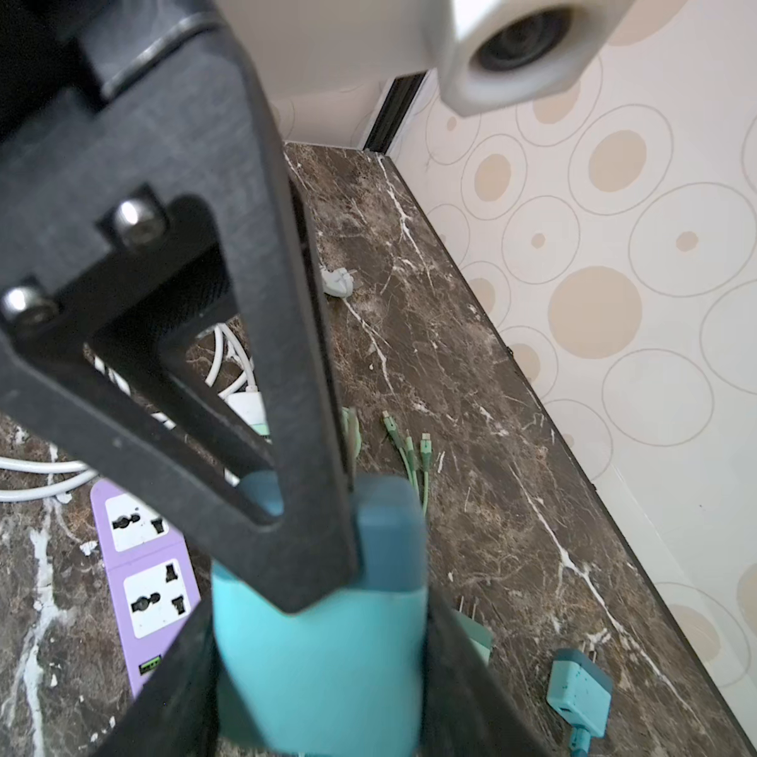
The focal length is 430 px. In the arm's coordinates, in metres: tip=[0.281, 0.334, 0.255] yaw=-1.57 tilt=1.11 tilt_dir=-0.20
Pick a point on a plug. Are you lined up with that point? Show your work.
Plug: at (578, 689)
Where the gripper would land, going straight down: (314, 616)
Error right in the image ≈ 0.319 m
Error up in the image ≈ -0.015 m
Image right, in the arm's axes = (cos(yaw), sin(yaw)) = (cos(-1.57), sin(-1.57)) = (0.001, -1.000)
Image up, in the arm's axes = (-sin(yaw), cos(yaw)) = (1.000, 0.001)
Move = error right × image right + error up × image up = 0.319 × (0.001, -1.000) + (-0.015) × (1.000, 0.001) = (-0.015, -0.319) m
Target = tip + move = (0.281, 0.334) + (-0.015, -0.319) = (0.266, 0.015) m
Distance to move = √((-0.015)² + (-0.319)²) = 0.319 m
Lined up (within 0.02 m)? 0.319 ≥ 0.02, so no
